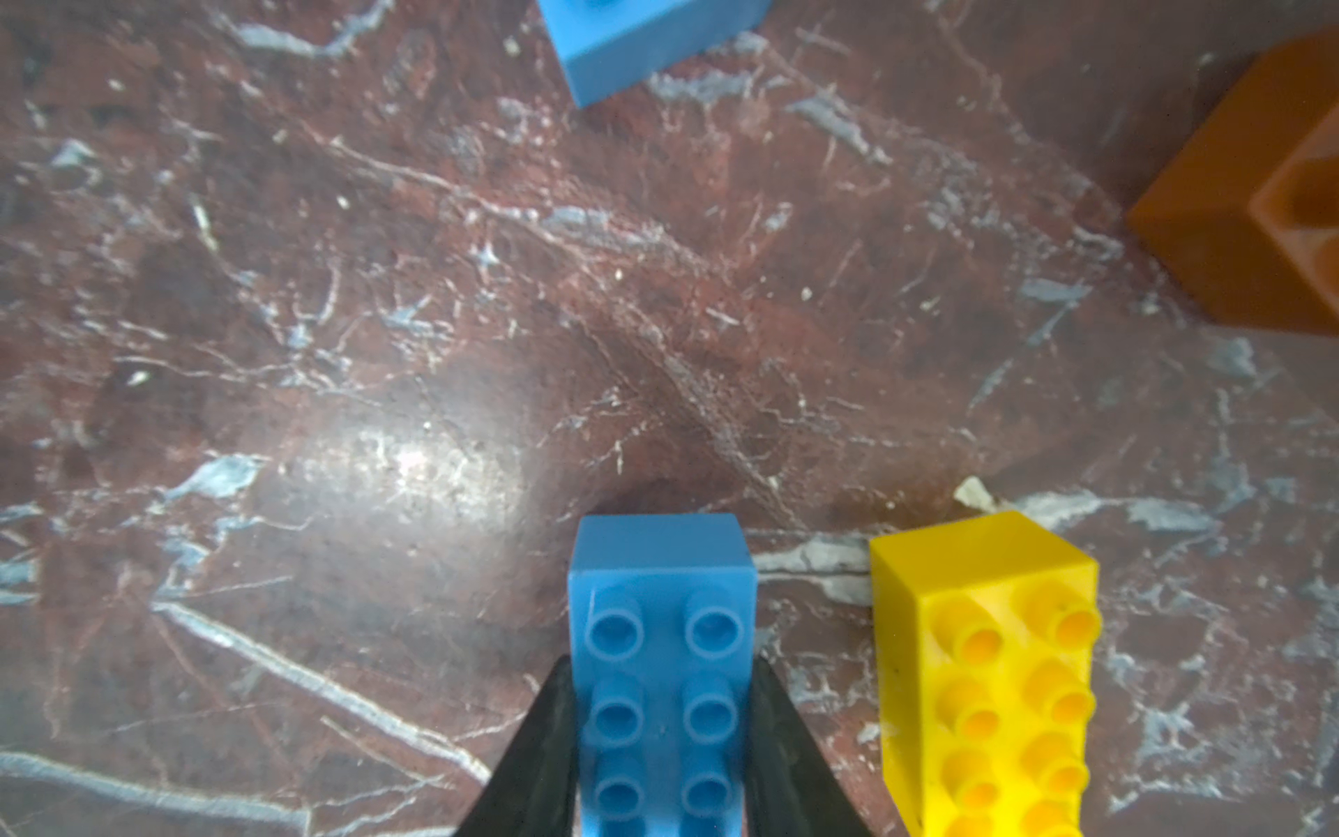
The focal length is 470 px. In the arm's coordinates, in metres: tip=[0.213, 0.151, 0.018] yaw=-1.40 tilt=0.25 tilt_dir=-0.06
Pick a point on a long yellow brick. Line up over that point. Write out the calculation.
Long yellow brick: at (994, 674)
Where the gripper would land: (661, 679)
Error right in the picture ≈ 0.059 m
Error up in the picture ≈ 0.008 m
Picture right, in the arm's axes = (cos(yaw), sin(yaw)) = (cos(-1.40), sin(-1.40)) = (0.170, -0.985)
Picture up, in the arm's axes = (-sin(yaw), cos(yaw)) = (0.985, 0.170)
Move = error right × picture right + error up × picture up = 0.059 × (0.170, -0.985) + 0.008 × (0.985, 0.170) = (0.018, -0.057) m
New position = tip + move = (0.213, 0.151) + (0.018, -0.057) = (0.231, 0.094) m
Distance to move = √(0.018² + (-0.057)²) = 0.060 m
Lined up already (within 0.02 m)? 0.060 ≥ 0.02, so no
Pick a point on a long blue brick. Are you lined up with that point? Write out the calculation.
Long blue brick: at (664, 653)
Where the gripper would land: (661, 679)
Error right in the picture ≈ 0.000 m
Error up in the picture ≈ 0.015 m
Picture right, in the arm's axes = (cos(yaw), sin(yaw)) = (cos(-1.40), sin(-1.40)) = (0.170, -0.985)
Picture up, in the arm's axes = (-sin(yaw), cos(yaw)) = (0.985, 0.170)
Move = error right × picture right + error up × picture up = 0.000 × (0.170, -0.985) + 0.015 × (0.985, 0.170) = (0.015, 0.003) m
New position = tip + move = (0.213, 0.151) + (0.015, 0.003) = (0.228, 0.154) m
Distance to move = √(0.015² + 0.003²) = 0.015 m
Lined up (within 0.02 m)? 0.015 < 0.02, so yes
